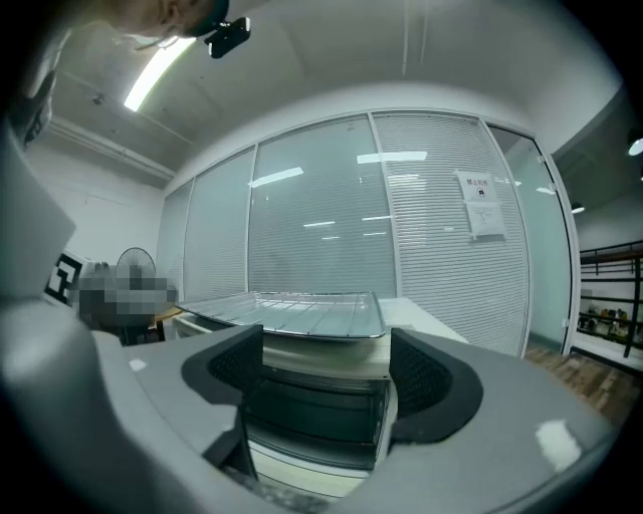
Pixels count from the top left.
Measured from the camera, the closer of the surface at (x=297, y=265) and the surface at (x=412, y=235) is the surface at (x=412, y=235).
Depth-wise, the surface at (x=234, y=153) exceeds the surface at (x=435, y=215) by 49.7 cm.
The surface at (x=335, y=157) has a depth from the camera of 101.0 cm.
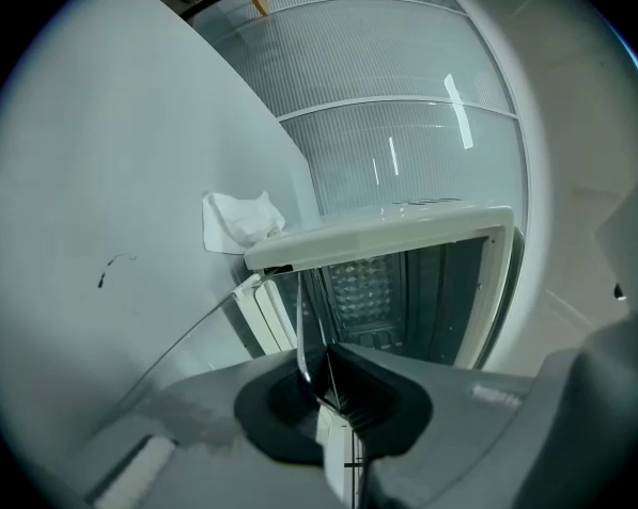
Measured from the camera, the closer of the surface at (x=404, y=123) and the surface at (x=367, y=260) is the surface at (x=367, y=260).
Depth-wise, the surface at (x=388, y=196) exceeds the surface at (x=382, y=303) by 42.6 cm.
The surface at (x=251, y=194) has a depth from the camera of 20.2 cm.
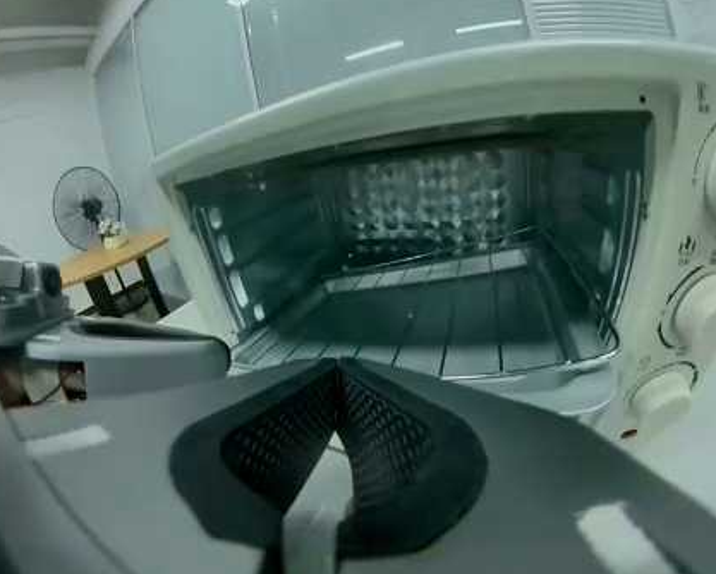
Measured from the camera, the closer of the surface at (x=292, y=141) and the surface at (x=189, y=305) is the surface at (x=292, y=141).
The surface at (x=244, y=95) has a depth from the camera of 89.6 cm.
